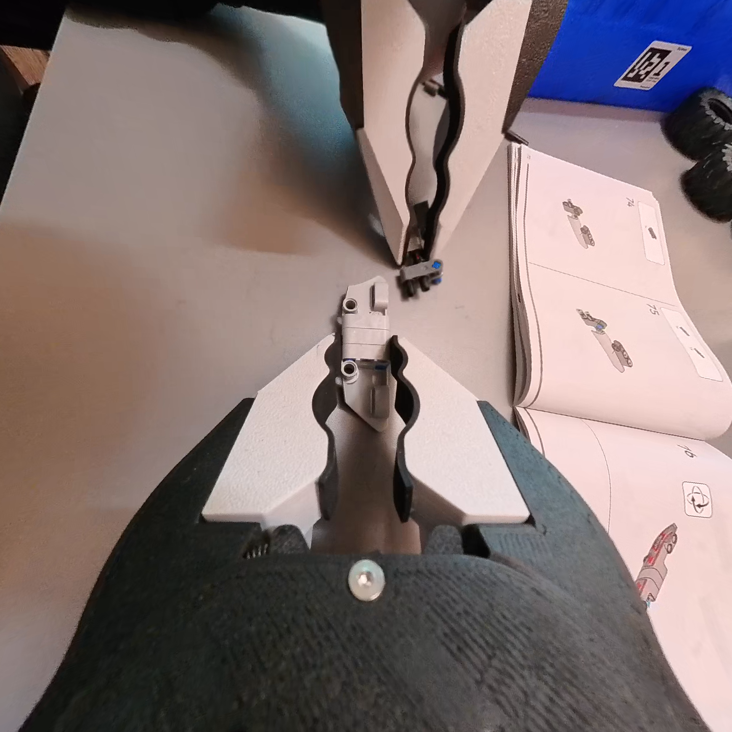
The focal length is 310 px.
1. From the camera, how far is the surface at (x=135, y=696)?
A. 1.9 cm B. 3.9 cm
B
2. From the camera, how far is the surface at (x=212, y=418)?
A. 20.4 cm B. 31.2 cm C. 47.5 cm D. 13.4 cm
D
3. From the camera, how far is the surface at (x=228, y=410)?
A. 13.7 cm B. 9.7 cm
A
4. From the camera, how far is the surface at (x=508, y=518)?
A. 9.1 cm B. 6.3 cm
B
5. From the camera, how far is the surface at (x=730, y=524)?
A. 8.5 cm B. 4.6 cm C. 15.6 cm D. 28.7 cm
C
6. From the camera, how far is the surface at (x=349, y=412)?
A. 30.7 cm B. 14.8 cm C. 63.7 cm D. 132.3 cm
B
